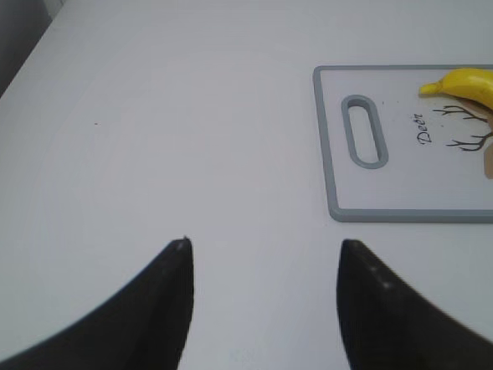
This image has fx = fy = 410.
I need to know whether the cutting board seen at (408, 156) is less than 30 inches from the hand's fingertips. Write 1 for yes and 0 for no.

1

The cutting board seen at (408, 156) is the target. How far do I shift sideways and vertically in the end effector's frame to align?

It's 6.1 inches to the right and 2.9 inches down in the gripper's frame.

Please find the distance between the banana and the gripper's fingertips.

The banana is 17.3 inches away.

